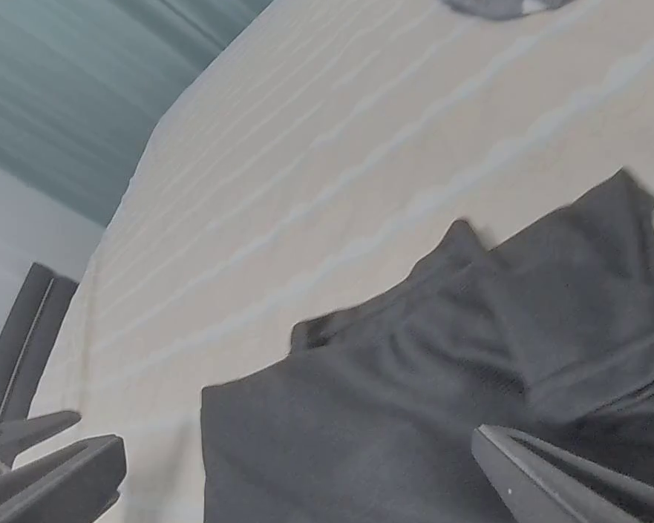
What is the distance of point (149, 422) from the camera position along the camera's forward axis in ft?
1.137

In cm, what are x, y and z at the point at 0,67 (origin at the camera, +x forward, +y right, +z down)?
(135.2, -158.3, -94.8)

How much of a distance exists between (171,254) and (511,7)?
48.6 cm

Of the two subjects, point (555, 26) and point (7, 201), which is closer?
point (555, 26)

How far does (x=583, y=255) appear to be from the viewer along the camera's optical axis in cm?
14.3

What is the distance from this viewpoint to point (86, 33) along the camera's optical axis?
128.9 centimetres

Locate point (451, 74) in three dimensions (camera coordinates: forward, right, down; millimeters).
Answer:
(278, 100, -144)

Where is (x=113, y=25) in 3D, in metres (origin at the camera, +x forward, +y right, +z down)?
(1.279, -0.868, -0.977)

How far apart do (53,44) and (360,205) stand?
1844 mm

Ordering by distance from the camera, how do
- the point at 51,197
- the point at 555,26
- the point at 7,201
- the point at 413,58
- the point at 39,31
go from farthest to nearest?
the point at 51,197, the point at 7,201, the point at 39,31, the point at 413,58, the point at 555,26

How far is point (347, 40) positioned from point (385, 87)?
0.171 meters

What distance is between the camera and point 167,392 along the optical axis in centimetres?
34.8

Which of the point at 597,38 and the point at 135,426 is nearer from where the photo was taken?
the point at 597,38

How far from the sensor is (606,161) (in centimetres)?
16.6

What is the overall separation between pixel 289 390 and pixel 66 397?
0.593 metres

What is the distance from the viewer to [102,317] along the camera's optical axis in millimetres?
628

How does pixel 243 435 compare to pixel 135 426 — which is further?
pixel 135 426

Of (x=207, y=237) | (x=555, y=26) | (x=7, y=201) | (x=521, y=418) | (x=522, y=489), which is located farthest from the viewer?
(x=7, y=201)

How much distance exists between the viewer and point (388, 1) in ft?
1.406

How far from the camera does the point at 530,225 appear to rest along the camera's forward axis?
0.171m

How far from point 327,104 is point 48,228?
2.424 metres

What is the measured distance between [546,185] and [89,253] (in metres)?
2.647

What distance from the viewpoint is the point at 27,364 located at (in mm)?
1746
